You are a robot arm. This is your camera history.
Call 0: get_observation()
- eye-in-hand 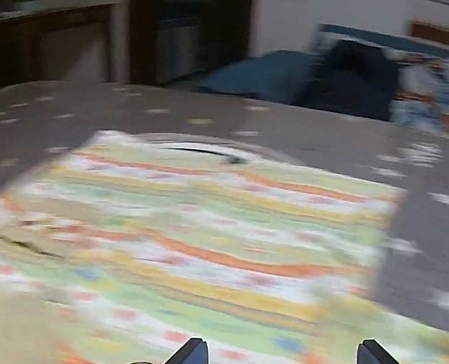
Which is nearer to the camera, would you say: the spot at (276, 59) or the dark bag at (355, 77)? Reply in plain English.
The nearer to the camera, of the spot at (276, 59) and the dark bag at (355, 77), is the dark bag at (355, 77).
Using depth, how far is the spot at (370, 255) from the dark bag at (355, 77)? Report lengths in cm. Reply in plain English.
distance from the spot at (370, 255) to the dark bag at (355, 77) is roughly 120.3 centimetres
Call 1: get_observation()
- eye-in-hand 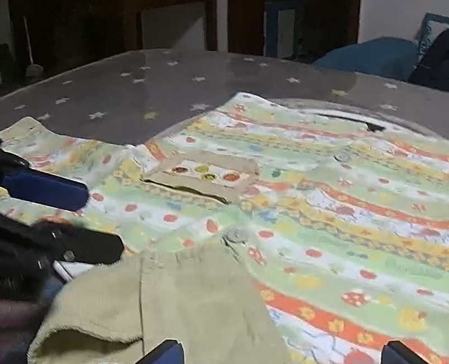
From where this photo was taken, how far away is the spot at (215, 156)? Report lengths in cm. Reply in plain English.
The estimated depth of the spot at (215, 156) from the camera is 36.4 centimetres.
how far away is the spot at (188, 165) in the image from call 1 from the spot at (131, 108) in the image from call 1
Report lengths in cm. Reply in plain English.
The spot at (188, 165) in the image from call 1 lies at a distance from the spot at (131, 108) in the image from call 1 of about 19.3 centimetres.
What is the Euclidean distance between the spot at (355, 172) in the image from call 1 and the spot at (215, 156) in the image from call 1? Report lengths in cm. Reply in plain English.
The direct distance between the spot at (355, 172) in the image from call 1 and the spot at (215, 156) in the image from call 1 works out to 12.1 centimetres.
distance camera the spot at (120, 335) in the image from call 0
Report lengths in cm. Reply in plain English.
Judging by eye, the spot at (120, 335) in the image from call 0 is 20.7 centimetres from the camera.
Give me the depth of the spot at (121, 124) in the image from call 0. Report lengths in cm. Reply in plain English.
The spot at (121, 124) in the image from call 0 appears at a camera distance of 53.5 centimetres.
